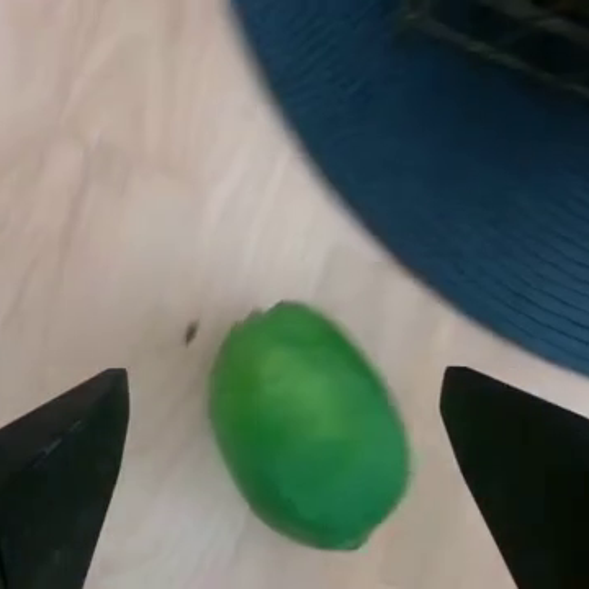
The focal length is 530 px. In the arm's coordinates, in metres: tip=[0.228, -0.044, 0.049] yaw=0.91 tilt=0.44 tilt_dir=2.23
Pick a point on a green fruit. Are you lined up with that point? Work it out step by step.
Green fruit: pixel (308, 427)
Spot straight below the gripper: (269, 380)
Error right in the picture ≈ 0.009 m
Error up in the picture ≈ -0.010 m
Picture right, in the arm's axes = (cos(yaw), sin(yaw)) = (cos(0.91), sin(0.91)) = (0.614, 0.790)
Picture up, in the arm's axes = (-sin(yaw), cos(yaw)) = (-0.790, 0.614)
Move = error right × picture right + error up × picture up = 0.009 × (0.614, 0.790) + (-0.010) × (-0.790, 0.614) = (0.013, 0.001) m
Goal = tip + move = (0.228, -0.044) + (0.013, 0.001) = (0.241, -0.043) m
Length of the move = √(0.013² + 0.001²) = 0.013 m
Lined up (within 0.02 m)? 0.013 < 0.02, so yes
